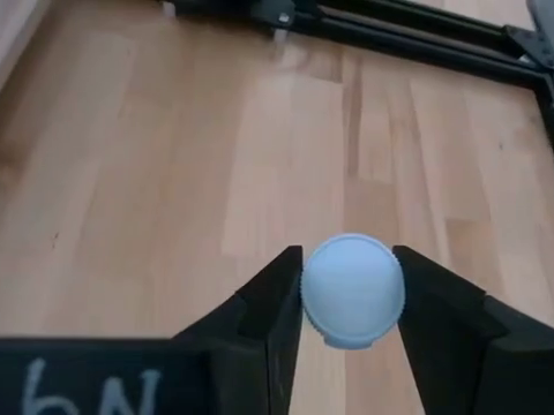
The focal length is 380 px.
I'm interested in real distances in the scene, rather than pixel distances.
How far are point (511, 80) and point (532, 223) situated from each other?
18.8 cm

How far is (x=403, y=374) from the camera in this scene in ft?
0.84

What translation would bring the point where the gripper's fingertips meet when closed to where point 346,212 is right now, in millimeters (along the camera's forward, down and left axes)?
(197, -14, -38)

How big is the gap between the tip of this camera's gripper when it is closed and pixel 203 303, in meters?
0.17

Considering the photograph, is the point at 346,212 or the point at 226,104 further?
the point at 226,104

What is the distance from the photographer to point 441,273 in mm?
87

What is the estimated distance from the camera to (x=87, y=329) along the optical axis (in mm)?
237

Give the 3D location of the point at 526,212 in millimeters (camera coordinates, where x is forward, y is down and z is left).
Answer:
(340, 5, -241)

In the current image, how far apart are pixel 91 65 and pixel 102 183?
114 millimetres

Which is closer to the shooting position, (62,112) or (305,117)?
(62,112)

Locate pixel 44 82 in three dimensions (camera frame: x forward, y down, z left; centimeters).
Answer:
(30.6, -9.8, 18.1)

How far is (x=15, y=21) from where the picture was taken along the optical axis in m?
0.27

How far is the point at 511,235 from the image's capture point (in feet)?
1.06

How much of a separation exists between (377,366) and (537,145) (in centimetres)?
30.5

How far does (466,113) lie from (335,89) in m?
0.15

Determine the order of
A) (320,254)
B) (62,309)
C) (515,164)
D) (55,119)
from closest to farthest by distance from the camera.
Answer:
(320,254) < (62,309) < (55,119) < (515,164)

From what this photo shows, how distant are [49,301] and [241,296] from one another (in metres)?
0.21

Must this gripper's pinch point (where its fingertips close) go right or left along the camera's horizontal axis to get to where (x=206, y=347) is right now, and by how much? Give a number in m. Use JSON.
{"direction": "left", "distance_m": 0.027}

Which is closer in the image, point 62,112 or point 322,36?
point 62,112

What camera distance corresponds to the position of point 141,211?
0.28 m

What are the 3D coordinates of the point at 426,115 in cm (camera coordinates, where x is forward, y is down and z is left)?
(37.1, -9.4, -15.3)

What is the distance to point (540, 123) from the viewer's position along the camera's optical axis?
0.40 meters

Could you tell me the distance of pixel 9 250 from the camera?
0.25 m

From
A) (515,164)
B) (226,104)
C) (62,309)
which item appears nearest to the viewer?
(62,309)

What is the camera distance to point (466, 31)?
1.397 ft

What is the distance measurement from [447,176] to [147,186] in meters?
0.26

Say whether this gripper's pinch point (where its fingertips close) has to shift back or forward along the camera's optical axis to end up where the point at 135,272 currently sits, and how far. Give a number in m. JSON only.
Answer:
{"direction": "forward", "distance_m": 0.148}
